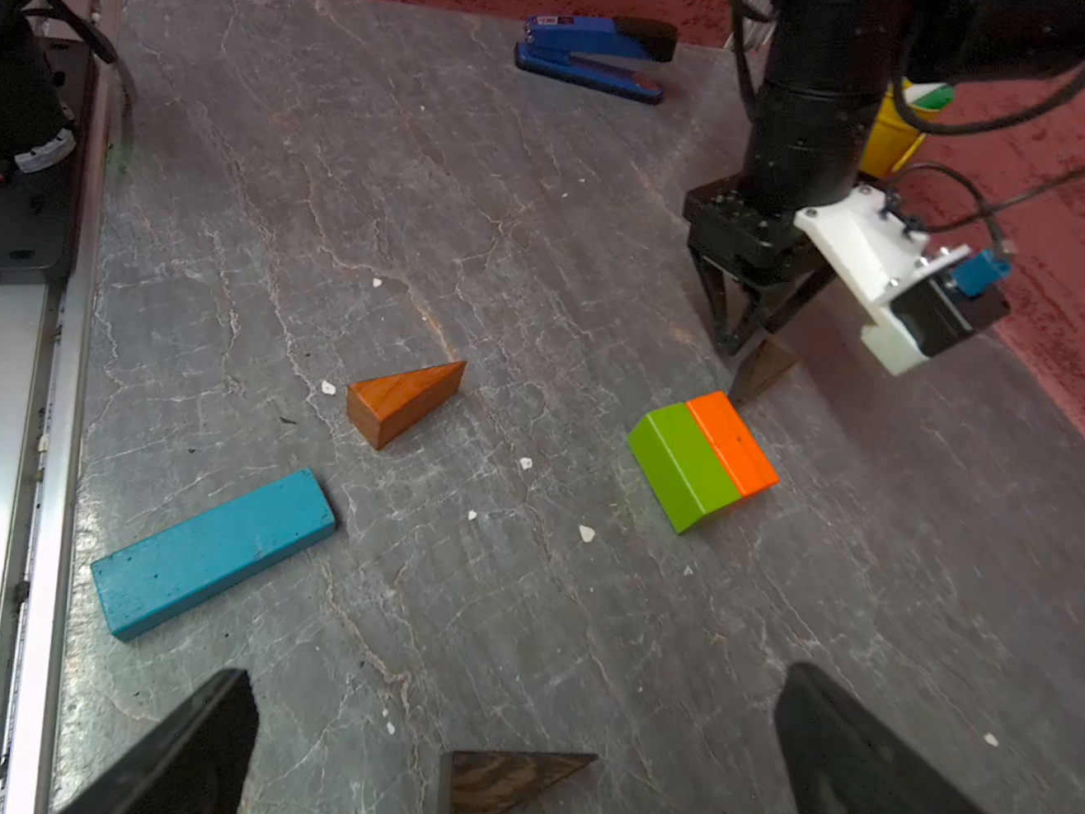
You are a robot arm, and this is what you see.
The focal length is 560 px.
The Euclidean distance from the green block at (x=674, y=454) to the orange block at (x=751, y=471) measures 1.9 in.
Width-wise, the green block at (x=674, y=454) comes in at 1.5 in.
The range from the camera to the green block at (x=674, y=454) is 12.0 in.
